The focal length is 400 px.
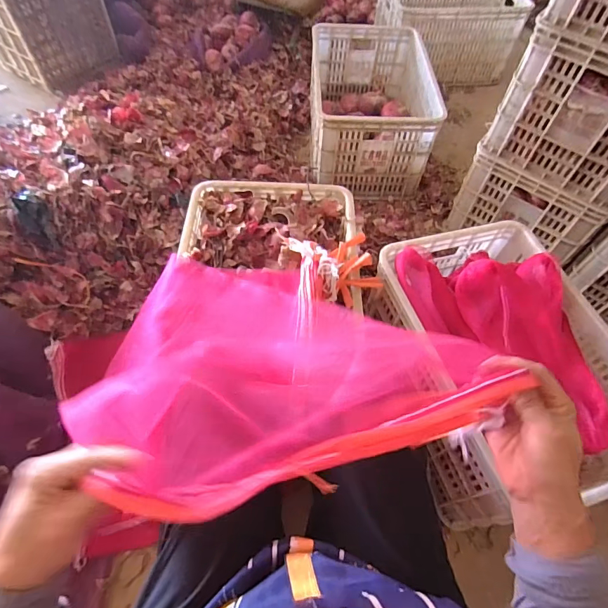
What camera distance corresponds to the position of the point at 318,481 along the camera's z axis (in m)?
0.321

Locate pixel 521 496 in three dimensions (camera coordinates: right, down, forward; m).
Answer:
(0.194, 0.171, 0.353)

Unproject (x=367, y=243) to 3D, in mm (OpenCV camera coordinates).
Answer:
(187, -177, 1167)

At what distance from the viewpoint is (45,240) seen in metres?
0.857

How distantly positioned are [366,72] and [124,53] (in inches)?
42.39

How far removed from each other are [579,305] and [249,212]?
0.694m

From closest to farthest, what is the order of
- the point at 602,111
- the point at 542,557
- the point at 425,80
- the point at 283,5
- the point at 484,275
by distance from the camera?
the point at 542,557 < the point at 484,275 < the point at 602,111 < the point at 425,80 < the point at 283,5

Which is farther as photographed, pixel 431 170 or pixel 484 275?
pixel 431 170

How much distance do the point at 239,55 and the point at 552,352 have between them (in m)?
1.576

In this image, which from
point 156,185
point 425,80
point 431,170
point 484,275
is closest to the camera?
point 484,275

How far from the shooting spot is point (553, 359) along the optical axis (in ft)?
2.221

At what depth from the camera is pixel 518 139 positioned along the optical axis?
3.108 ft

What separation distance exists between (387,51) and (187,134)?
0.813 meters

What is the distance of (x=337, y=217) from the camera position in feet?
2.966

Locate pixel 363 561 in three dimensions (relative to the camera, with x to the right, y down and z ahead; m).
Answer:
(0.066, 0.285, 0.439)

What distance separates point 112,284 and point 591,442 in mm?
956

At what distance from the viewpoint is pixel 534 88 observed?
861mm

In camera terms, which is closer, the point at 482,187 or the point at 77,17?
the point at 482,187

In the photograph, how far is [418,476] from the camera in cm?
48.6

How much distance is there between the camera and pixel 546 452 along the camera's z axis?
0.336m

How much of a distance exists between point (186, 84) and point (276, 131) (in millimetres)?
447

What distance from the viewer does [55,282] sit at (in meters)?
0.852
